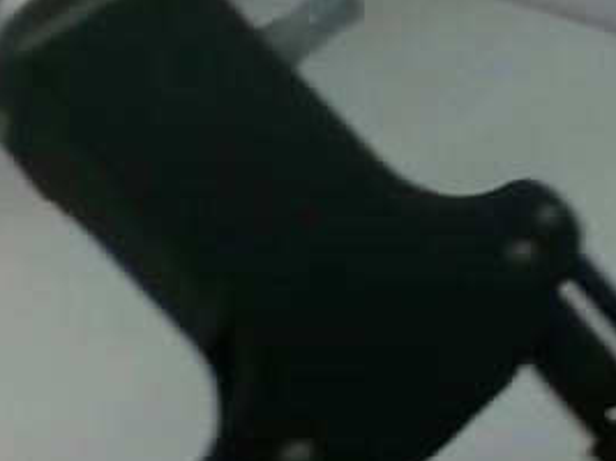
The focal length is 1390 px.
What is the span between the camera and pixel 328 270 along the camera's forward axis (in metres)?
0.210

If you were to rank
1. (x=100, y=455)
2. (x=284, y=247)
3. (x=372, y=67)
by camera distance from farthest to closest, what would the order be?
(x=372, y=67) → (x=100, y=455) → (x=284, y=247)

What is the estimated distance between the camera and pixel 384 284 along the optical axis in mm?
211

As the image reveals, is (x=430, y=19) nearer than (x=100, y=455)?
No

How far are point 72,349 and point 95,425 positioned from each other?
0.073m

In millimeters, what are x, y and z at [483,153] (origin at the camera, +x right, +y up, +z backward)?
(90, 40, -714)

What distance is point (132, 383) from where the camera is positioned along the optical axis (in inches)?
24.88

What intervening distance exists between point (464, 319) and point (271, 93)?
1.81 inches

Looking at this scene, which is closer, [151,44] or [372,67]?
[151,44]

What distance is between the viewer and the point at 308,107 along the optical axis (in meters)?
0.216

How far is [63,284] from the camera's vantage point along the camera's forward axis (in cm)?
73.6

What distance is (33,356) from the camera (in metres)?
0.682

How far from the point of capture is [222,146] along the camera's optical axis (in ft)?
0.694

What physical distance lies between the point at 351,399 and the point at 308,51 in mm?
711

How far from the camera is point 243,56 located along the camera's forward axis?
216 millimetres

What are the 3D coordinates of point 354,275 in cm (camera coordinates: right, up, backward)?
(0.7, -0.7, -21.1)

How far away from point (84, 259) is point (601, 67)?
29.7cm

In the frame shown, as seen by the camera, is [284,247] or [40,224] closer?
[284,247]

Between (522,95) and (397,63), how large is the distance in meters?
0.114

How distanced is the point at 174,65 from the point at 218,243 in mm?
28

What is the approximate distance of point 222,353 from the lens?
21.4cm

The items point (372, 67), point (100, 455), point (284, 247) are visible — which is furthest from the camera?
point (372, 67)

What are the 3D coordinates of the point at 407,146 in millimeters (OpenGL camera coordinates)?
(53, 45, -747)
